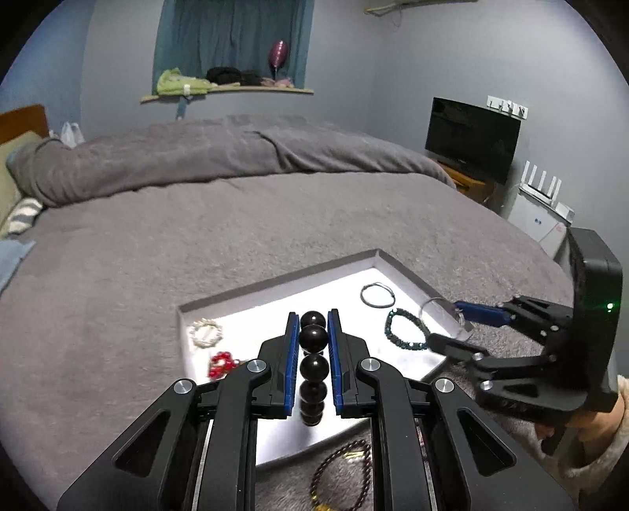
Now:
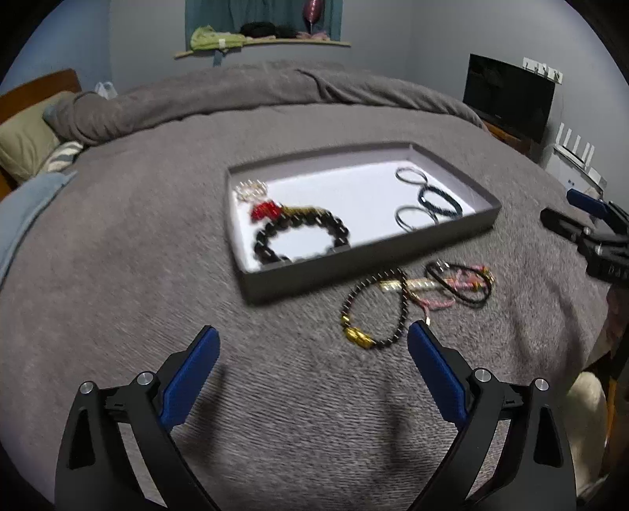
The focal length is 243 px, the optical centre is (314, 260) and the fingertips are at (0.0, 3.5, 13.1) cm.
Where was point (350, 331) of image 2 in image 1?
[318, 506]
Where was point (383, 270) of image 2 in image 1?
[347, 442]
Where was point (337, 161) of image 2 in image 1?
[298, 284]
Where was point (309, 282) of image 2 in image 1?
[277, 465]
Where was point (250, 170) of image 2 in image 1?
[203, 307]
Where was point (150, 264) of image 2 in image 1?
[117, 417]
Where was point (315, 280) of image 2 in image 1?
[283, 463]
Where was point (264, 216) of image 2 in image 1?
[221, 372]
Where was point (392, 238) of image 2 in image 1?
[350, 429]
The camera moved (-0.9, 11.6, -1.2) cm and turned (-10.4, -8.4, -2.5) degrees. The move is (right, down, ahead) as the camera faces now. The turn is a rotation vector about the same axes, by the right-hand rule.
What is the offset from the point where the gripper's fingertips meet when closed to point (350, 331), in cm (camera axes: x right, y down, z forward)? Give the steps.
Match in image 1: (318, 506)
Lens distortion: too large to triangulate
Depth ≈ 15.2 cm
Right of the camera ≈ 2.3 cm
Down from the camera ≈ 4.6 cm
From the fingertips = (right, down, depth) − fingertips = (2.3, 4.6, 15.2) − (0.0, 3.5, 13.1) = (2.3, 1.1, 2.1) cm
Is that point where the fingertips would close? no
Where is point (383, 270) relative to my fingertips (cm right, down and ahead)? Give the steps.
Match in image 1: (347, 442)
Lens distortion: too large to triangulate
Depth ≈ 19.3 cm
Right of the camera = (x − centre x) × depth / focal length = (383 − 314) × 19.3 / 243 = 5.5 cm
Down from the camera = (y − centre y) × depth / focal length = (270 − 260) × 19.3 / 243 = 0.8 cm
From the fingertips = (right, down, depth) − fingertips = (5.5, 0.8, 19.3) − (0.0, 3.5, 13.1) = (5.5, -2.7, 6.2) cm
Is that point where the fingertips would close? no
